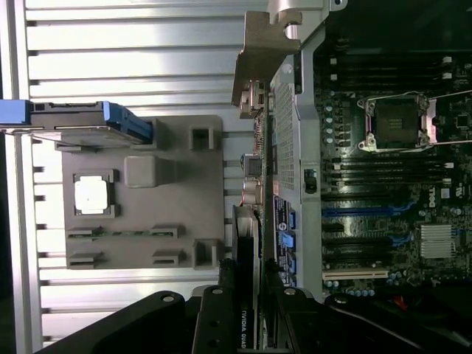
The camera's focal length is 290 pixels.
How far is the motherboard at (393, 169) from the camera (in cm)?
38.6
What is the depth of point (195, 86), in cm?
39.9
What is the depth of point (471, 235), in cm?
39.0
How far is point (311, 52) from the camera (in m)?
0.247
